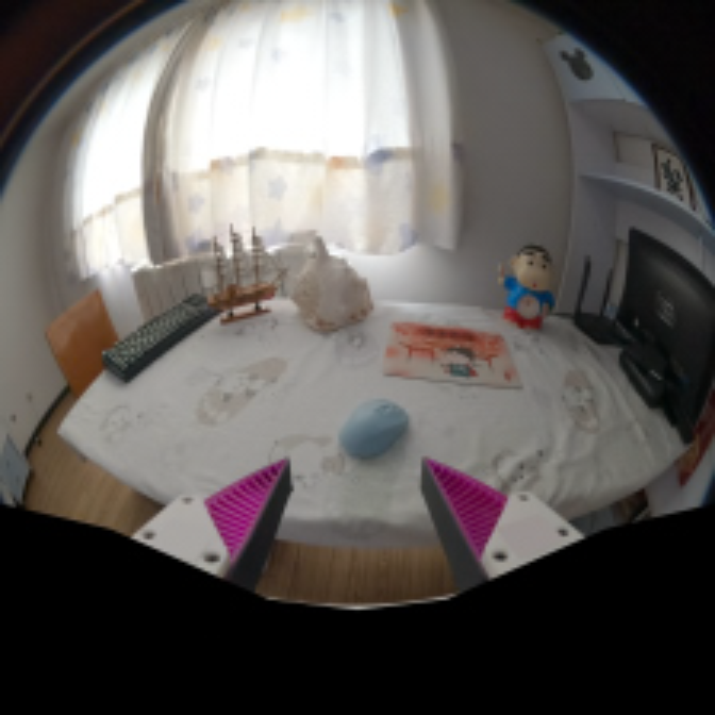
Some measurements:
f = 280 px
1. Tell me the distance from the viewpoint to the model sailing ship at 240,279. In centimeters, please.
The model sailing ship at 240,279 has a depth from the camera of 60.5 cm.
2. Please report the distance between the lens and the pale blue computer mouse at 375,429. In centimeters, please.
Looking through the camera, the pale blue computer mouse at 375,429 is about 33.5 cm away.
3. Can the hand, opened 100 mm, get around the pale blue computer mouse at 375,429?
yes
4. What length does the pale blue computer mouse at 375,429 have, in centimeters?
From one end to the other, the pale blue computer mouse at 375,429 is roughly 8.7 cm.
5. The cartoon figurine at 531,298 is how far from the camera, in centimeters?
The estimated depth of the cartoon figurine at 531,298 from the camera is 57.9 cm.
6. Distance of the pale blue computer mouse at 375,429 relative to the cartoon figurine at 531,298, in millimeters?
The cartoon figurine at 531,298 and the pale blue computer mouse at 375,429 are 526 mm apart.
